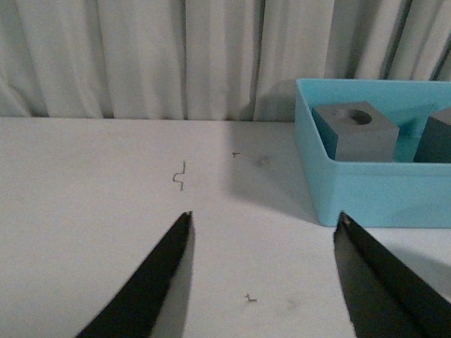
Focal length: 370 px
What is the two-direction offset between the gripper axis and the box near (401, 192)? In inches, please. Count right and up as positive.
(7.6, -7.7)
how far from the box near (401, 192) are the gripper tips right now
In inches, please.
14.7
